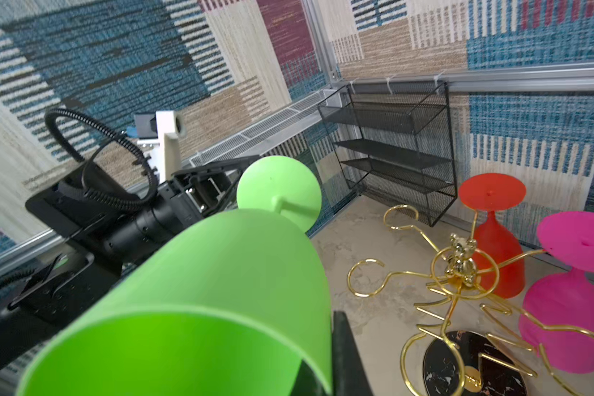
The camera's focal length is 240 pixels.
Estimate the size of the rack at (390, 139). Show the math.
True span ≈ 32.8 cm
Edges: (383, 88), (391, 205)
Apparent span = √((391 - 383)² + (205 - 88)²) = 117 px
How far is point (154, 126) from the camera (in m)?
0.295
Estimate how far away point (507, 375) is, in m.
0.399
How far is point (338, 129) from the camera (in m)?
0.897
